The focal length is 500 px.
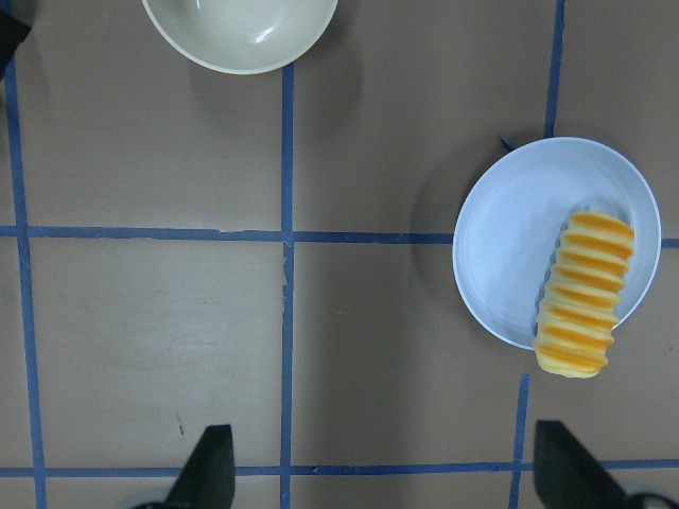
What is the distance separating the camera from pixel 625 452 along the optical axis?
53.3 cm

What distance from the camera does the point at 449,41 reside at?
0.43 m

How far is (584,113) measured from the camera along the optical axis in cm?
45.8

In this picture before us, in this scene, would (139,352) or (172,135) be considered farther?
(139,352)

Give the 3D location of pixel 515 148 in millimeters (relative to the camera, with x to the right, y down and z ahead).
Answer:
(154, -97, 460)

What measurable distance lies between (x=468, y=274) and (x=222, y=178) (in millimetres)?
243

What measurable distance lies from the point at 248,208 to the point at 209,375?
0.548 ft

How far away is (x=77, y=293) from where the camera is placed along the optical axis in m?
0.45

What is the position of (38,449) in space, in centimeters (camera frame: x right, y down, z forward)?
(-30.0, 19.0, 47.9)

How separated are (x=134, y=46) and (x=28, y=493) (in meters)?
0.44

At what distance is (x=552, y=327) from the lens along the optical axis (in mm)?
445

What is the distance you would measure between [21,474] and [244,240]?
320 millimetres

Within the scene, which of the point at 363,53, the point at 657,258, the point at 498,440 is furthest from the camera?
the point at 498,440

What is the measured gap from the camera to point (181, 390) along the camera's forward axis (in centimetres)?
47.9

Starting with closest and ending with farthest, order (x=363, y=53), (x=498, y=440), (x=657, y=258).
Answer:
(x=363, y=53) < (x=657, y=258) < (x=498, y=440)

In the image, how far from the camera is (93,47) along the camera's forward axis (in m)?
0.41

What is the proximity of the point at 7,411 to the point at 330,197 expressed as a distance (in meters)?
0.37

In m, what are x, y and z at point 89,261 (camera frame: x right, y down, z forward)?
(-0.235, 0.007, 0.450)

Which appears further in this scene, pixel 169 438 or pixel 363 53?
pixel 169 438

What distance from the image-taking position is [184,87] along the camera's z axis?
1.399 feet

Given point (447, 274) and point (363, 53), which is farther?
point (447, 274)

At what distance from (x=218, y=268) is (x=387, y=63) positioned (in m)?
0.24

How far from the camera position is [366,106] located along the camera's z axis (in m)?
0.44
